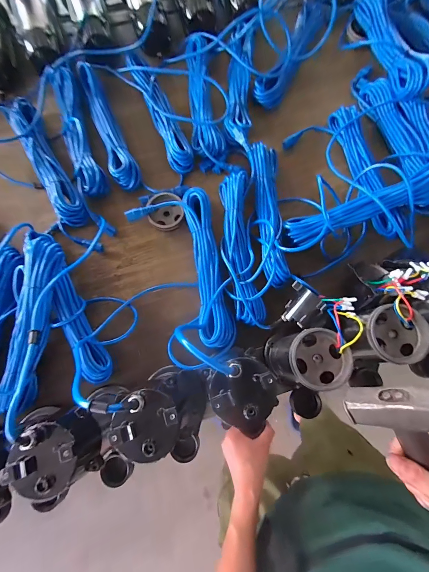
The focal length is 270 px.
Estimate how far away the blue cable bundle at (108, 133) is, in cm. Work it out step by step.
Edge pixels: (77, 63), (134, 190)
True size ~ 34.2 cm
Apparent size = sqrt((134 - 77)**2 + (190 - 63)**2) = 139 px
Distance = focal length * true size / apparent size = 270 * 34.2 / 139 = 66.4 cm
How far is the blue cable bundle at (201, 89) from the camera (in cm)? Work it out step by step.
Edge pixels: (189, 37), (212, 160)
True size ~ 31.9 cm
Apparent size = sqrt((212 - 189)**2 + (160 - 37)**2) = 125 px
Distance = focal length * true size / apparent size = 270 * 31.9 / 125 = 68.9 cm
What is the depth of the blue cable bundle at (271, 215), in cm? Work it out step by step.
Edge pixels: (260, 142), (278, 286)
True size ~ 32.4 cm
Apparent size = sqrt((278 - 260)**2 + (286 - 142)**2) = 145 px
Distance = focal length * true size / apparent size = 270 * 32.4 / 145 = 60.3 cm
